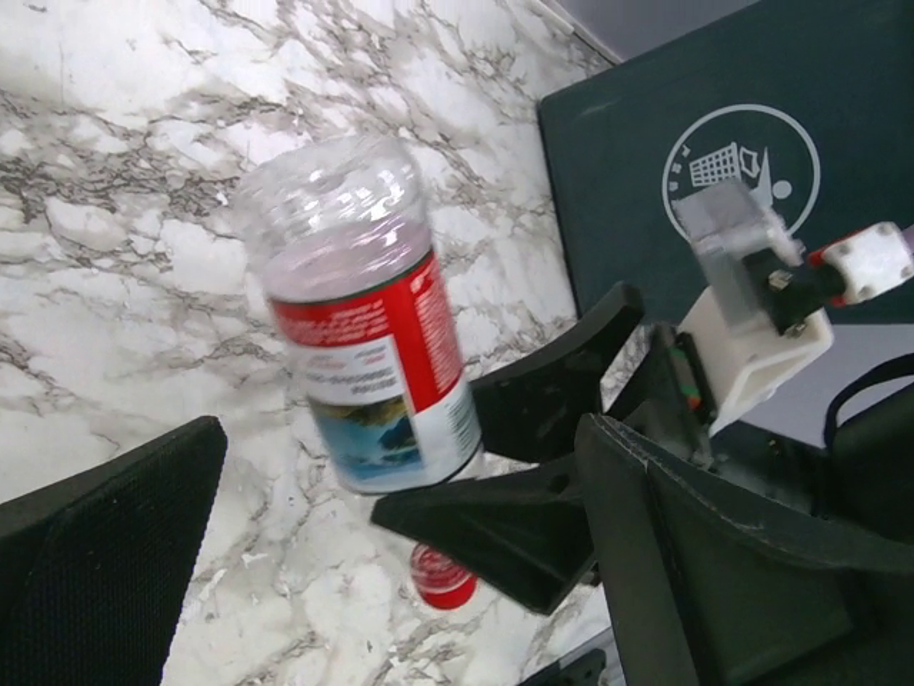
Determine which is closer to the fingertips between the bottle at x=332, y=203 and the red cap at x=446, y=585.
It would be the bottle.
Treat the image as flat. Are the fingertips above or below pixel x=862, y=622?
The fingertips appear above pixel x=862, y=622 in the image.
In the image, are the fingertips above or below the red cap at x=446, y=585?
In the image, the fingertips are above the red cap at x=446, y=585.
